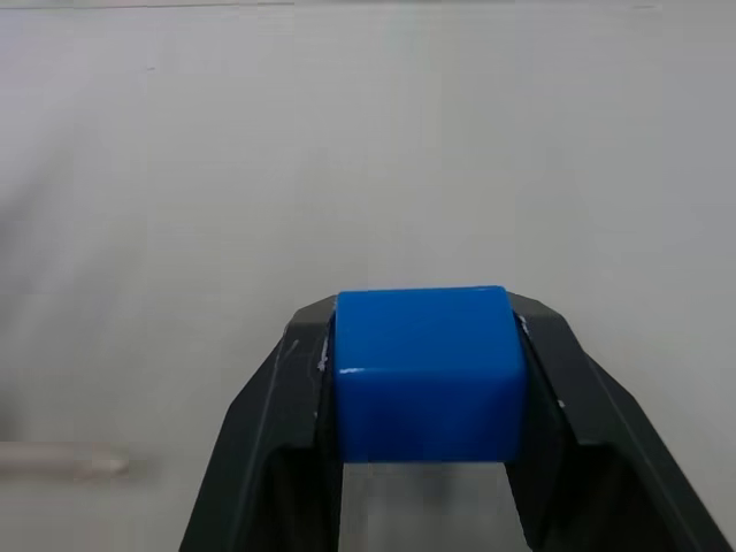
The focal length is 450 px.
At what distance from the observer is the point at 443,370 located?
0.214 ft

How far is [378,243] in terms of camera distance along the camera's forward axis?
14.6 centimetres

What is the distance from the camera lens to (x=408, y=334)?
0.229 ft

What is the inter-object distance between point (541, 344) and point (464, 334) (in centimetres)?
1.1

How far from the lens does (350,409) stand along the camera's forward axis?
6.9 centimetres

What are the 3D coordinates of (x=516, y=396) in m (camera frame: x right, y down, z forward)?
(0.022, 0.018, 0.067)

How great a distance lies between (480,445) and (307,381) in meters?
0.03

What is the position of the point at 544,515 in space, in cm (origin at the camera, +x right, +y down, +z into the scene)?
(2.4, 3.3, 6.1)

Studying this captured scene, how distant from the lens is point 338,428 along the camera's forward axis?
0.07 meters

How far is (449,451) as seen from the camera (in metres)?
0.07

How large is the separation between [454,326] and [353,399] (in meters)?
0.02

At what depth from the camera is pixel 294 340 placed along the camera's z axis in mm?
69

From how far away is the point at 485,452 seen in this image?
0.07m

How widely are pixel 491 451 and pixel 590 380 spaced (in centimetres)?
2.0

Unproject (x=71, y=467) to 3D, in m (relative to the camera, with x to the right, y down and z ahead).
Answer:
(-0.069, 0.045, 0.103)

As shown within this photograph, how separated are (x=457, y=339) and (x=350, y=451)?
25 mm

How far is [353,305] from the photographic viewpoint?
0.249 ft
